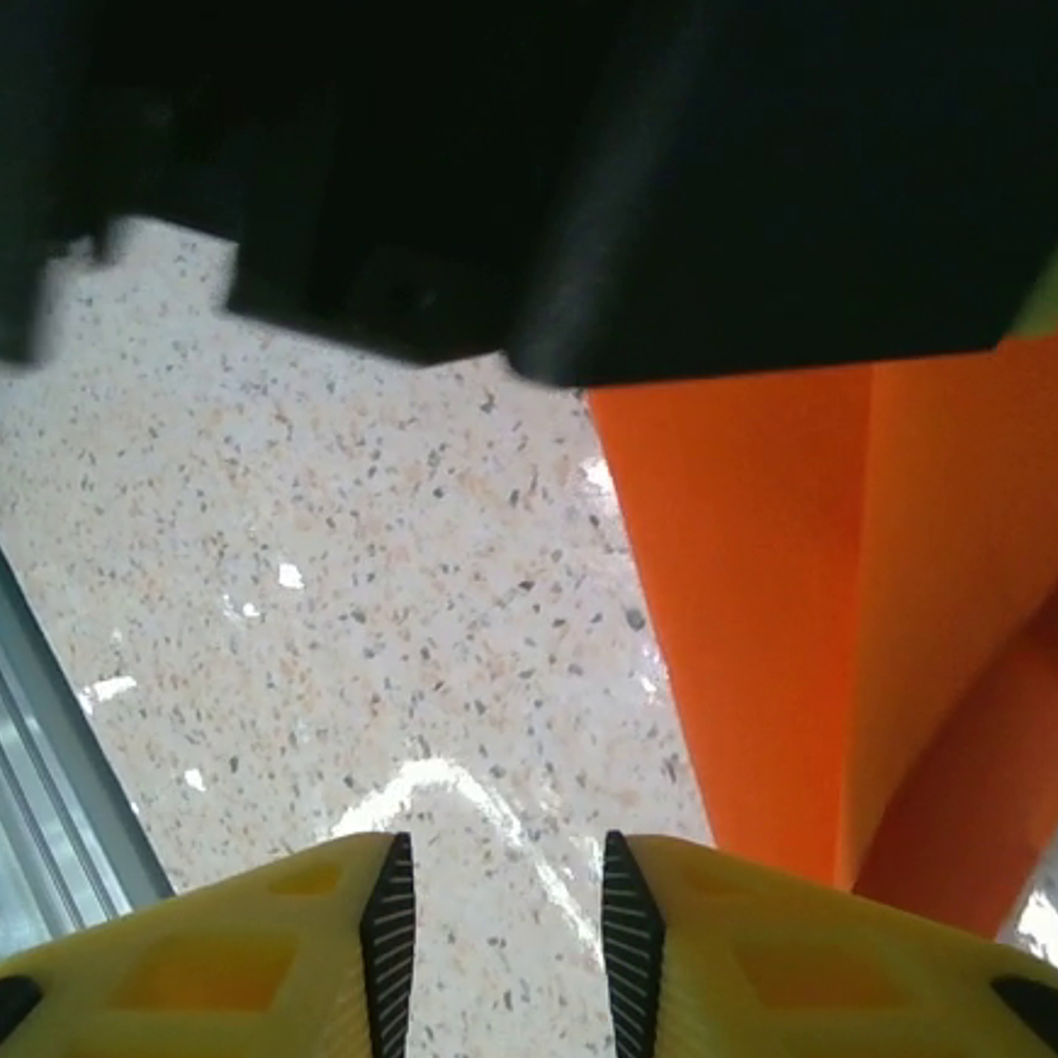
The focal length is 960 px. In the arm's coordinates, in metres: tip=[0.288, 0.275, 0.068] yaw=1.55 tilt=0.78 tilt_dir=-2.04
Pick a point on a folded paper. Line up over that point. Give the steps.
Folded paper: at (808, 614)
Where the gripper would land: (784, 717)
Gap right in the image ≈ 0.003 m
Gap up in the image ≈ 0.015 m
Image right, in the arm's axes = (cos(yaw), sin(yaw)) = (cos(1.55), sin(1.55)) = (0.021, 1.000)
Image up, in the arm's axes = (-sin(yaw), cos(yaw)) = (-1.000, 0.021)
Move = gap right × image right + gap up × image up = 0.003 × (0.021, 1.000) + 0.015 × (-1.000, 0.021) = (-0.015, 0.003) m
Target = tip + move = (0.288, 0.275) + (-0.015, 0.003) = (0.273, 0.278) m
Length of the move = √((-0.015)² + 0.003²) = 0.015 m
Lined up already (within 0.02 m)? 0.015 < 0.02, so yes
